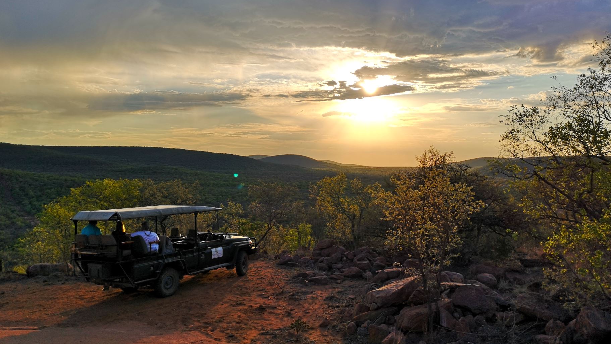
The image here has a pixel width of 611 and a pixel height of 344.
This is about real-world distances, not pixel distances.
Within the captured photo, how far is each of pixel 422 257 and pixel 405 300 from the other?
1.27 meters

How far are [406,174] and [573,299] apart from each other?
8.76m

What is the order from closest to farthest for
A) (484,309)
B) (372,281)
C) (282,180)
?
(484,309) → (372,281) → (282,180)

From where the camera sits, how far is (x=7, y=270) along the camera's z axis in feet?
49.7

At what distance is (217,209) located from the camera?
12.9 m

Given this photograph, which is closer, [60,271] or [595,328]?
[595,328]

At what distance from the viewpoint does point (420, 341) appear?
307 inches

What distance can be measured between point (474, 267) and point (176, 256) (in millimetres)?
9692

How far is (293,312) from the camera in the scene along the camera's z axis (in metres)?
10.5

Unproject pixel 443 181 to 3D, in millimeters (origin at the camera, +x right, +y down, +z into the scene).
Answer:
(3389, 236, 9592)

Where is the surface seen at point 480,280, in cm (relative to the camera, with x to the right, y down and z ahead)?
(508, 316, 1141)

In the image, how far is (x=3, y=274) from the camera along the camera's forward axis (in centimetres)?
1401

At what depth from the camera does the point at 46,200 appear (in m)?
44.7

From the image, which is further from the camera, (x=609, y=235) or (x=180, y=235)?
(x=180, y=235)

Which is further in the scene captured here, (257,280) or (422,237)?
(257,280)

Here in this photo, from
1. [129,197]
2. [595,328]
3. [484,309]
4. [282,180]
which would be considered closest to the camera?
[595,328]

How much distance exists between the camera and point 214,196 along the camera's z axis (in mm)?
51217

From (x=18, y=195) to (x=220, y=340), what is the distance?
50.5 meters

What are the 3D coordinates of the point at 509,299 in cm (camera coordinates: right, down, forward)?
(493, 308, 950)

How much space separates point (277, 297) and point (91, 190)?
17729 mm

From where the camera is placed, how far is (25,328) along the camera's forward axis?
8541mm

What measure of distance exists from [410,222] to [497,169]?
2731 millimetres

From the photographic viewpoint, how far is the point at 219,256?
42.7 feet
